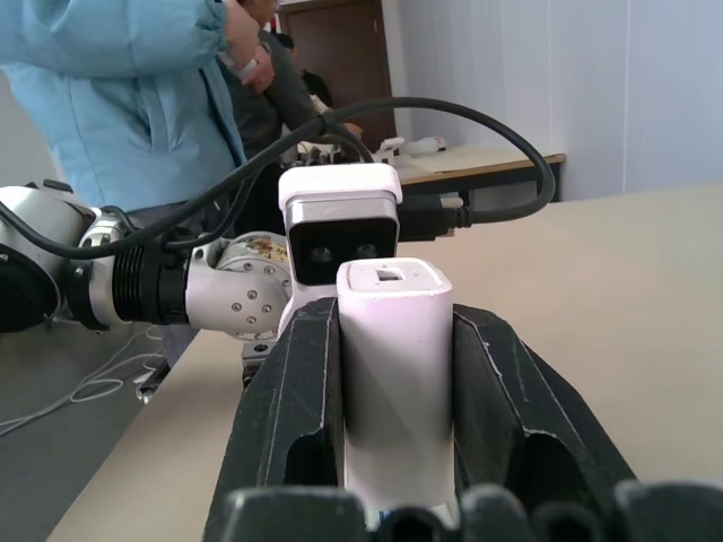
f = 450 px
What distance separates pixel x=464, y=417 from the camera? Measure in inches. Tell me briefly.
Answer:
Roughly 3.1 inches.
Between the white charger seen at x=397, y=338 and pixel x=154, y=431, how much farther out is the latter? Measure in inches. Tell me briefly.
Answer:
Just about 8.1 inches.
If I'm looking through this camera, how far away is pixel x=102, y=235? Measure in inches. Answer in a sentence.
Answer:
It's 10.4 inches away.
